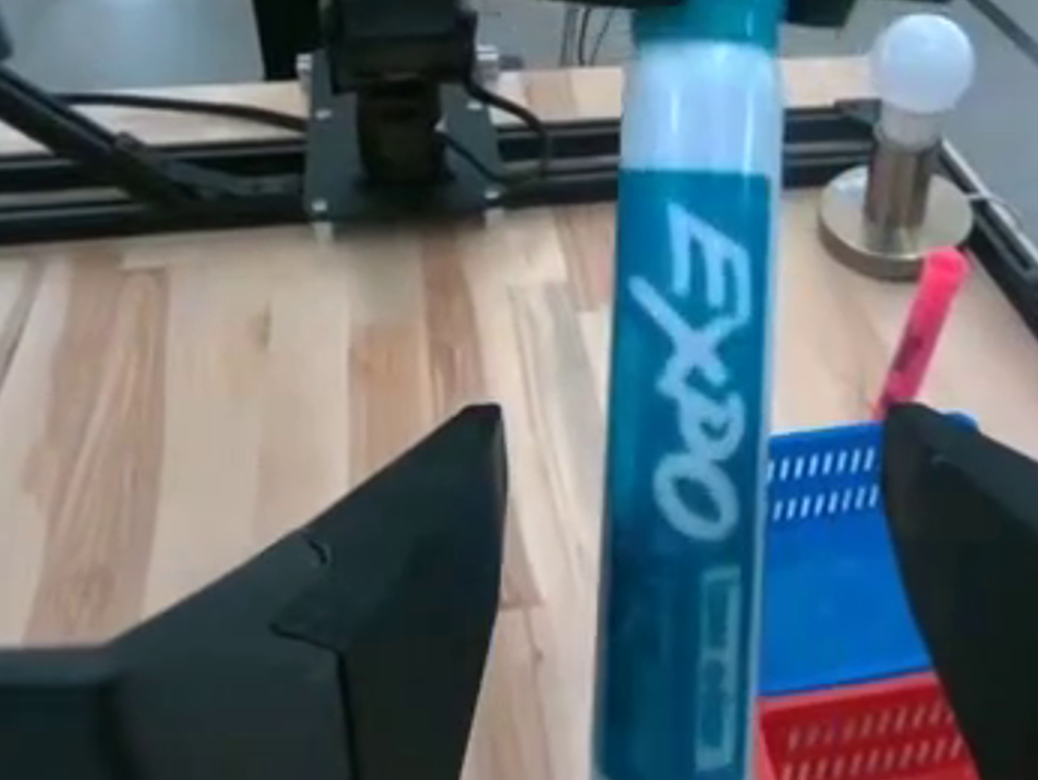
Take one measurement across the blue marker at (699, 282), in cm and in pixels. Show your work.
Real size ≈ 1.5 cm
Opposite edges: (620, 278), (773, 286)
Size in pixels = √((773 - 620)² + (286 - 278)²) = 153 px
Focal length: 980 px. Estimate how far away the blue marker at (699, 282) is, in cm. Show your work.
Depth = focal length · real size / size in pixels = 980 · 1.5 / 153 = 9.6 cm
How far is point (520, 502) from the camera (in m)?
0.472
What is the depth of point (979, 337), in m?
0.577
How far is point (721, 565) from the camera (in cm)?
9.4
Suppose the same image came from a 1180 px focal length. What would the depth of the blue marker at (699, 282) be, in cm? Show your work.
Depth = focal length · real size / size in pixels = 1180 · 1.5 / 153 = 11.6 cm
